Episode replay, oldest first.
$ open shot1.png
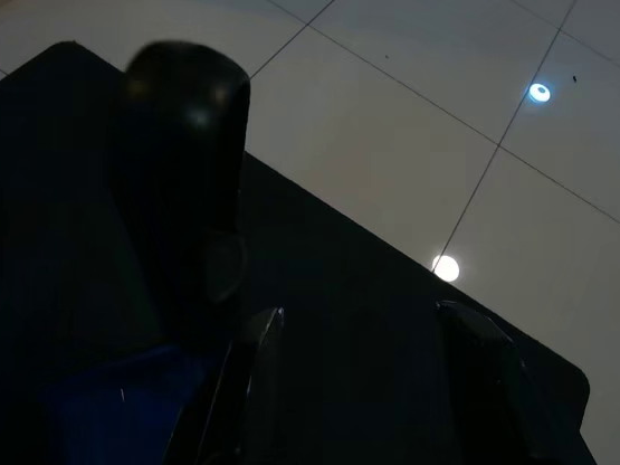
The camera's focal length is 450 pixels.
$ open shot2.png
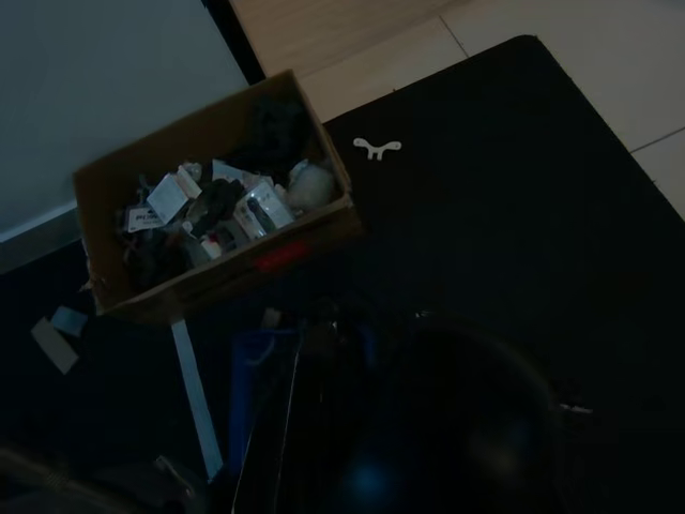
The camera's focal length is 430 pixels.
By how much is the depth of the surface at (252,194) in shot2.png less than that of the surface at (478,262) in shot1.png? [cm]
17 centimeters
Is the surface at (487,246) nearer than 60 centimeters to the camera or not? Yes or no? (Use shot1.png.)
no
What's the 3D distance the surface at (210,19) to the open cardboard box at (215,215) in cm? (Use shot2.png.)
34 centimeters
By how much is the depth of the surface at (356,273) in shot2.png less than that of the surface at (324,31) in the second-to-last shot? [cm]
42 centimeters
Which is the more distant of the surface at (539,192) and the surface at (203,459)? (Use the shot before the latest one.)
the surface at (539,192)
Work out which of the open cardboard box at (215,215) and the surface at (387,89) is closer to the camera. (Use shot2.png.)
the open cardboard box at (215,215)
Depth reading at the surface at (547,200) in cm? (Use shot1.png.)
113 centimeters
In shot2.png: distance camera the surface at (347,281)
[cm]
88 centimeters
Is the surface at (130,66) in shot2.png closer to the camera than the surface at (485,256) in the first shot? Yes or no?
yes
